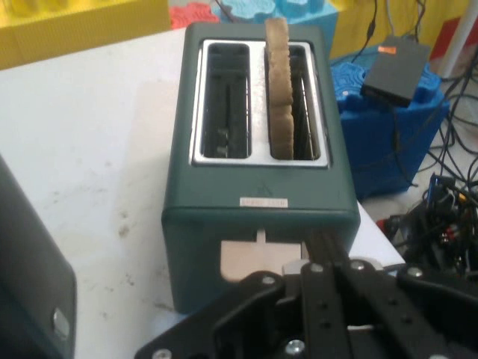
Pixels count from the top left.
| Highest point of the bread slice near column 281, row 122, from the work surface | 0.210 m |
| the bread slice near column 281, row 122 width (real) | 0.015 m |
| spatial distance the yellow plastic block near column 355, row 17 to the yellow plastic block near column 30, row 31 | 0.807 m |
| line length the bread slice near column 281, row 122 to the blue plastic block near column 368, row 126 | 0.715 m |
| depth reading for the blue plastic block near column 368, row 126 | 0.979 m |
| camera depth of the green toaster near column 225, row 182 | 0.296 m |
